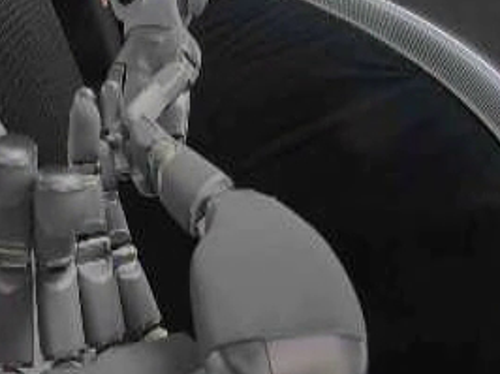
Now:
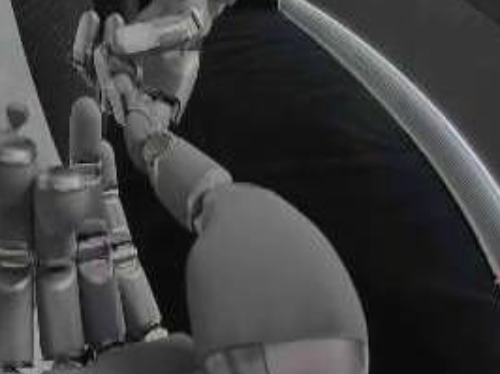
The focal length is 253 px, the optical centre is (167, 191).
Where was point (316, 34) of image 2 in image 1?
out of view
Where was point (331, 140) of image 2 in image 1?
[334, 93]
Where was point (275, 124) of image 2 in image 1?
[275, 98]
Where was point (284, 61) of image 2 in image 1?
[270, 30]
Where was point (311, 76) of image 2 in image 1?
[299, 35]
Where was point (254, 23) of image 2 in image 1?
[231, 3]
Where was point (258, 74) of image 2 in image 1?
[247, 52]
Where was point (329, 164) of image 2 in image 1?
[337, 119]
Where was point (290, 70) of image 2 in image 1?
[278, 37]
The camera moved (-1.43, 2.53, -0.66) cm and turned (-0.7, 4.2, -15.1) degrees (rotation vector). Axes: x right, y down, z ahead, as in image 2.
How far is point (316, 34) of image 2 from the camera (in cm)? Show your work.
Match in image 1: out of view, so can't triangulate
Depth ~ 176.6 cm
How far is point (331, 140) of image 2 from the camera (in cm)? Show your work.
Match in image 1: (334, 93)
Lens distortion: too large to triangulate
Depth ~ 100.7 cm
